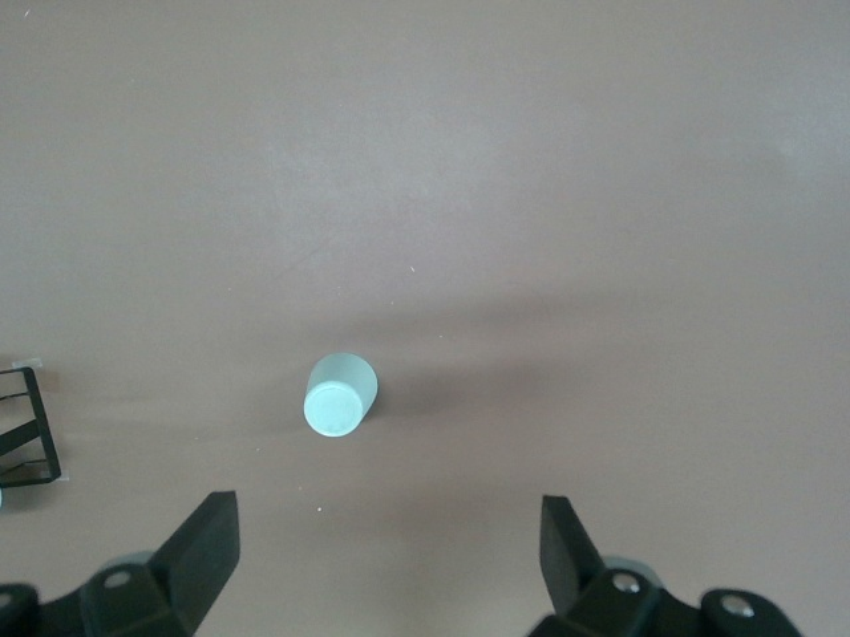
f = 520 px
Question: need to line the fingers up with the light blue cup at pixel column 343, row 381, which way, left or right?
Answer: Left!

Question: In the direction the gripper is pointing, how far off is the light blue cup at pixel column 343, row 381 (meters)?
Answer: Around 0.330 meters to go.

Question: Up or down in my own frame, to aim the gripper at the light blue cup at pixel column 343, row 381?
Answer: You'd move down.

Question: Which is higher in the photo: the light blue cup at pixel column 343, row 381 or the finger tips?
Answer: The light blue cup at pixel column 343, row 381 is higher in the photo.

